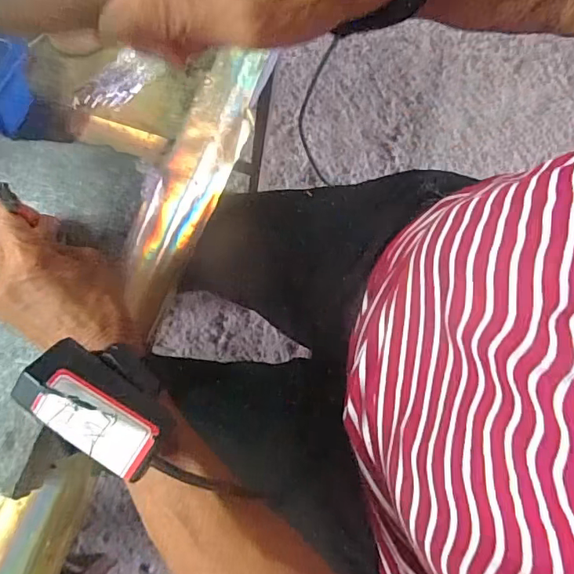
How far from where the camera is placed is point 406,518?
0.942 ft

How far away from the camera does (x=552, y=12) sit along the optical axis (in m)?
0.300

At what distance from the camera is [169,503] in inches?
9.81

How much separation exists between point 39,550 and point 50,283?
0.224 m

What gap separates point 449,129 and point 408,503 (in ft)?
3.411

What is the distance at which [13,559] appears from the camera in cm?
35.1

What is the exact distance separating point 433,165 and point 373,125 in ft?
0.537

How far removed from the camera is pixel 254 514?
0.254 m

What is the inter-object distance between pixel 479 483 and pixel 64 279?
0.229 meters

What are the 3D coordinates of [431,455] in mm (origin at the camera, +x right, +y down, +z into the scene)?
(73, 85, 279)

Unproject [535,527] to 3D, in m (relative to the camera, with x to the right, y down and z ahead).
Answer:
(0.097, 0.093, 0.221)

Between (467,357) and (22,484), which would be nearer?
(467,357)

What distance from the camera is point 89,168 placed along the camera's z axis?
1.216 feet

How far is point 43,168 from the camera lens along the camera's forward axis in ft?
1.201

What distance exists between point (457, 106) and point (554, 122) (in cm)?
22.5

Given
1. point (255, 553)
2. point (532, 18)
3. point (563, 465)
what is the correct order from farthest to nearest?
point (532, 18) → point (255, 553) → point (563, 465)

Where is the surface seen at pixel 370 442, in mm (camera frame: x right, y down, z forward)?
(51, 96, 336)

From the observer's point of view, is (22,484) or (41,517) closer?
(22,484)

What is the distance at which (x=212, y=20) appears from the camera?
173 millimetres

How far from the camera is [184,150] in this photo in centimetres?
45.6

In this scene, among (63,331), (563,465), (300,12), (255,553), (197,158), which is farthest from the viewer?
(197,158)

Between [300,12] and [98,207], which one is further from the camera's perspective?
[98,207]

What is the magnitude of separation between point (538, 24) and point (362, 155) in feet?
2.691
